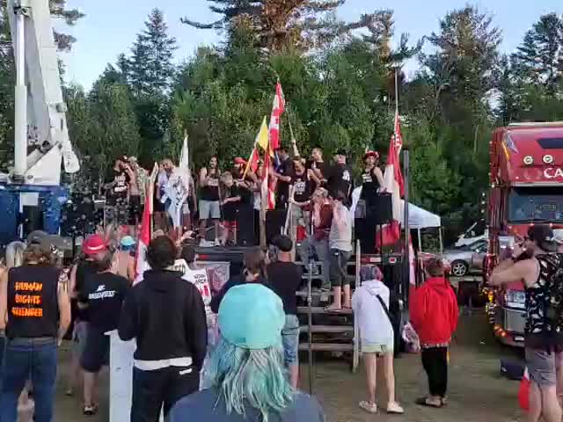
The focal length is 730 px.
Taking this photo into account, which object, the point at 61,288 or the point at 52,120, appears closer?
the point at 61,288

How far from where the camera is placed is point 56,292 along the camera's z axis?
20.1 feet

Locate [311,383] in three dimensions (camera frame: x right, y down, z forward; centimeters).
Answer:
(39, 222, 930)

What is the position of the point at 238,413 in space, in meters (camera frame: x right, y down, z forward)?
(-0.13, 0.63, 2.26)

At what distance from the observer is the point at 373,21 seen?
46849mm

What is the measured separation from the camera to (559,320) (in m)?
6.48

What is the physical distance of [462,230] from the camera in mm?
35805

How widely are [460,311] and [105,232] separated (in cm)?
829

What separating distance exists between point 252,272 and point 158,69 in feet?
204

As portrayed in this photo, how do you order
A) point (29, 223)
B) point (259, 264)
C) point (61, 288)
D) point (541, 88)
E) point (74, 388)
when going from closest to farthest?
point (61, 288)
point (259, 264)
point (74, 388)
point (29, 223)
point (541, 88)

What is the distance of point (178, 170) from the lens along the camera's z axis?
16.0 meters

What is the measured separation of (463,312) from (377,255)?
553cm

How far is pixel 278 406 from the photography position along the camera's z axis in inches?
89.7

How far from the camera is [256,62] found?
36399 millimetres

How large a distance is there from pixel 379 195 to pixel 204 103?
2254cm

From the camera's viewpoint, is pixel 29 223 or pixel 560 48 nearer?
pixel 29 223

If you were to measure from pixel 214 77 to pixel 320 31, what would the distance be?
28.6ft

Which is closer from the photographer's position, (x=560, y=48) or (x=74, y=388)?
(x=74, y=388)

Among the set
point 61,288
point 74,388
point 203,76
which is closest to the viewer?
point 61,288

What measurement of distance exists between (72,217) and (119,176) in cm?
321

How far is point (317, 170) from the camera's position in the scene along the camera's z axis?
14.3 meters

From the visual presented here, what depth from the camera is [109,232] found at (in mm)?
15915

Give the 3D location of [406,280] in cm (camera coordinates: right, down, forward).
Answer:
(207, 116, 1201)
